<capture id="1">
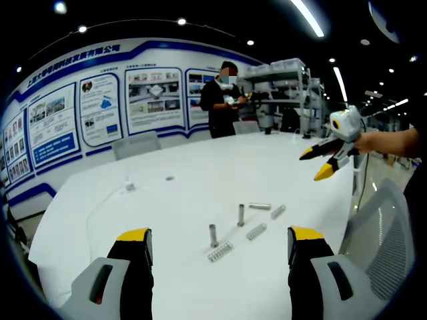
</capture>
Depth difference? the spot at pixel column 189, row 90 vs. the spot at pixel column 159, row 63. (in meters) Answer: 0.46 m.
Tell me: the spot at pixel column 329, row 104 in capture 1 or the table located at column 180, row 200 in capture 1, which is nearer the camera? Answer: The table located at column 180, row 200 in capture 1.
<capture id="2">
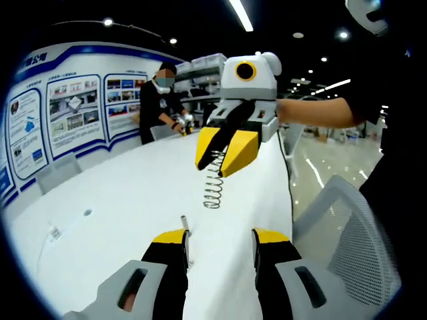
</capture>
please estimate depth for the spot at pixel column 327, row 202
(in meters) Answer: 0.22 m.
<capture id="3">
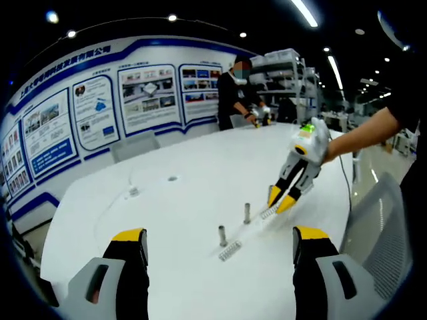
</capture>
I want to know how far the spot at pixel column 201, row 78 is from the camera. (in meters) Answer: 2.25 m.
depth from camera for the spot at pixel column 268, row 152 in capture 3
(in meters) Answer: 0.72 m.
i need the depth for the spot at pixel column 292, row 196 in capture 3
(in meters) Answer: 0.25 m.
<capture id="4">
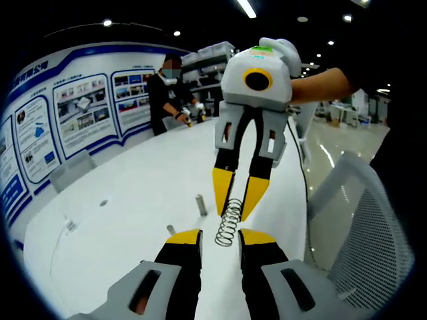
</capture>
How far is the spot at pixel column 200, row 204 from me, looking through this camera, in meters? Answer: 0.29 m.
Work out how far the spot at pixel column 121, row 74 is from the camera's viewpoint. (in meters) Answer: 1.56 m.
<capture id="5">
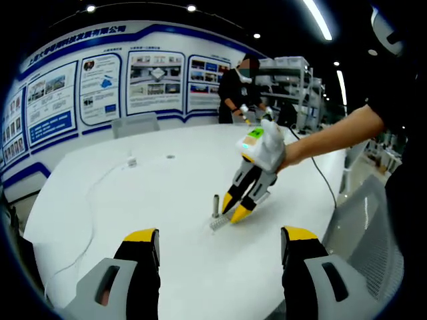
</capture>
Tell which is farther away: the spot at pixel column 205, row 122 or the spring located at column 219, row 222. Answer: The spot at pixel column 205, row 122.
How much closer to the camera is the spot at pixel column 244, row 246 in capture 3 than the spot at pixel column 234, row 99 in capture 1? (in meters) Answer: 1.21 m.
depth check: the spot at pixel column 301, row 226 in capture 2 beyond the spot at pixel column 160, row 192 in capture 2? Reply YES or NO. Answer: NO.
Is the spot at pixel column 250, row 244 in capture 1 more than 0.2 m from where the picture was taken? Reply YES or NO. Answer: YES.
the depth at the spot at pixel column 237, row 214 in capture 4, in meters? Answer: 0.14 m.
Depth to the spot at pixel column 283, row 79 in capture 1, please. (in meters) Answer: 2.24 m.
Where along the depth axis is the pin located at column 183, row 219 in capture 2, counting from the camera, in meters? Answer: 0.27 m.
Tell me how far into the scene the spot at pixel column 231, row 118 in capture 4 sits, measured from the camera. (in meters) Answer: 0.15 m.
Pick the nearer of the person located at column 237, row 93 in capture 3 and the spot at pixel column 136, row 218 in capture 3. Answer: The spot at pixel column 136, row 218 in capture 3.
